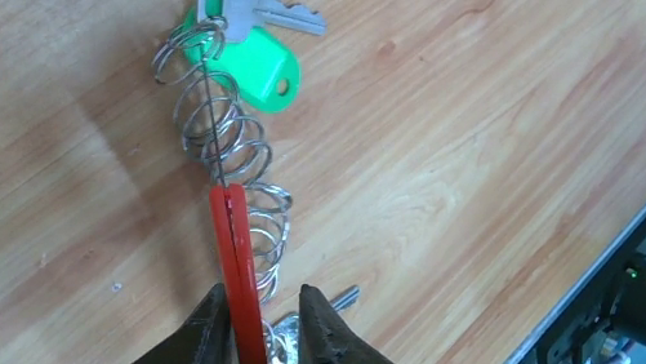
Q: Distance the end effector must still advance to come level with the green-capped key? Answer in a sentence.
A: The axial distance from the jaws to the green-capped key is 7.2 cm.
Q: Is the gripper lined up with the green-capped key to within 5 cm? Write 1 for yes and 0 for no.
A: 1
